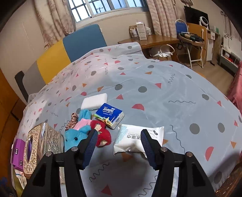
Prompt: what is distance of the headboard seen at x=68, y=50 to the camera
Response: I'd estimate 68.5 cm.

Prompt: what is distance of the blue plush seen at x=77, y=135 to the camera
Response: I'd estimate 21.1 cm.

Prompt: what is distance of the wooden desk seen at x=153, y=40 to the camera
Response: I'd estimate 70.0 cm.

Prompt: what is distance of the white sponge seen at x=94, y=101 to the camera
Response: I'd estimate 32.7 cm.

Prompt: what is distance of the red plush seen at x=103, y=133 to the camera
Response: I'd estimate 20.5 cm.

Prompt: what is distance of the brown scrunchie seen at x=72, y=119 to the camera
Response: I'd estimate 27.5 cm.

